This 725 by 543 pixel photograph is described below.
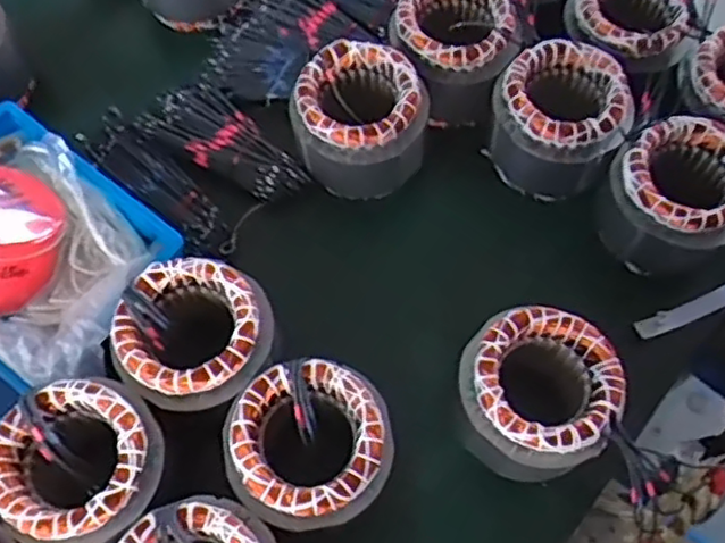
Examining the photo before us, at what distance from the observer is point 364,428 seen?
0.647 metres

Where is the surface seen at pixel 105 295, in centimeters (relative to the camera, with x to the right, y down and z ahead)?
(-25.0, 2.4, 72.2)

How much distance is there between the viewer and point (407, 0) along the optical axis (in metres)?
0.863

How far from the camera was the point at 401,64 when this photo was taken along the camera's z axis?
0.820 metres

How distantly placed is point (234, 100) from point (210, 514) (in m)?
0.512

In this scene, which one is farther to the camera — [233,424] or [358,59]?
[358,59]

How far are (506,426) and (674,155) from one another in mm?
383

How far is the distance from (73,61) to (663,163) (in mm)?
768

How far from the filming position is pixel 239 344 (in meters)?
0.676

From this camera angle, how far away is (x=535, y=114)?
0.777 metres

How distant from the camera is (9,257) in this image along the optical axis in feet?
2.324

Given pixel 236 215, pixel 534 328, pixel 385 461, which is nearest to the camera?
pixel 385 461

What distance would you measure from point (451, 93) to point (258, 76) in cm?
24.6

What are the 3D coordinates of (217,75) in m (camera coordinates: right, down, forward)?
(-0.183, -0.248, 0.940)

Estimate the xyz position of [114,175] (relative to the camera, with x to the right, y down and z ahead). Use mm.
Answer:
(-285, -110, 855)

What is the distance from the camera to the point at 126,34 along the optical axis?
1014 millimetres

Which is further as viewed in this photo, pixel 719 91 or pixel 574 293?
pixel 574 293

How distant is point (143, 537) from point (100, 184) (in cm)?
38.3

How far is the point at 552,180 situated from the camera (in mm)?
845

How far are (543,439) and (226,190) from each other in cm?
48.0

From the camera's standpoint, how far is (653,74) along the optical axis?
34.05 inches

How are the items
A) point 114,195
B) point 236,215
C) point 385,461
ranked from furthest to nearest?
point 236,215, point 114,195, point 385,461

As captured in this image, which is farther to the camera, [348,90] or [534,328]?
[348,90]
